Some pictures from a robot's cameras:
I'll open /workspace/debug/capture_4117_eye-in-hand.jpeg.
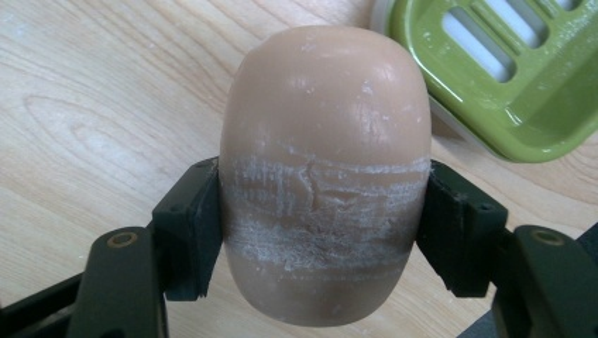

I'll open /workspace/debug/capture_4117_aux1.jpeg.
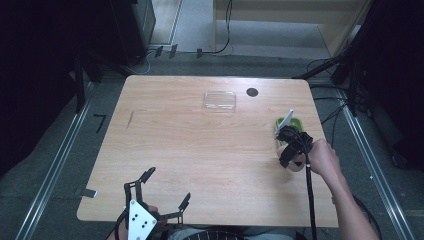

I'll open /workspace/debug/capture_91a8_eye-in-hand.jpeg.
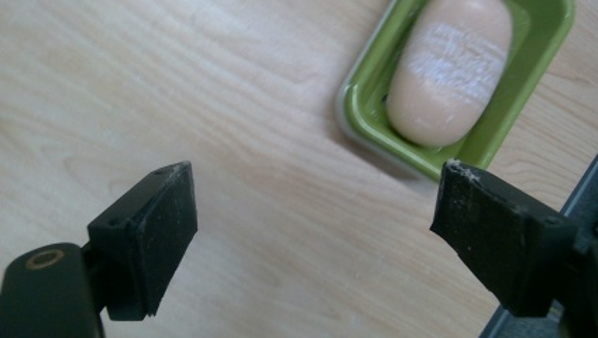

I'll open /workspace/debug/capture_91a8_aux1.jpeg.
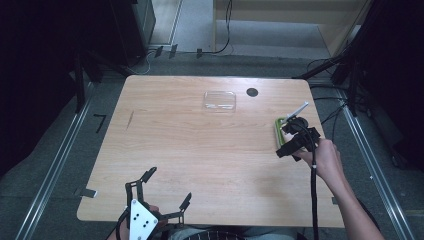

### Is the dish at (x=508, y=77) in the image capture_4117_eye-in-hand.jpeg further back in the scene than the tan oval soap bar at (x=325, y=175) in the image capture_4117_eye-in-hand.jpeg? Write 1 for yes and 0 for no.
1

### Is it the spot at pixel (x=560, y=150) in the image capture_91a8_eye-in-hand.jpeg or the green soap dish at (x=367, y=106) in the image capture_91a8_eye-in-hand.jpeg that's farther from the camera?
The spot at pixel (x=560, y=150) in the image capture_91a8_eye-in-hand.jpeg, it's more distant.

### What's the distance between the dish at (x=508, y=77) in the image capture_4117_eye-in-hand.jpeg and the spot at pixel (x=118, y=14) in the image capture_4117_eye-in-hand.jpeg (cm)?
That's roughly 16.8 centimeters.

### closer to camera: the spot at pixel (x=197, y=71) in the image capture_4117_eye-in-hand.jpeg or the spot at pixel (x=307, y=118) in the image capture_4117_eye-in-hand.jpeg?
The spot at pixel (x=307, y=118) in the image capture_4117_eye-in-hand.jpeg, it seems.

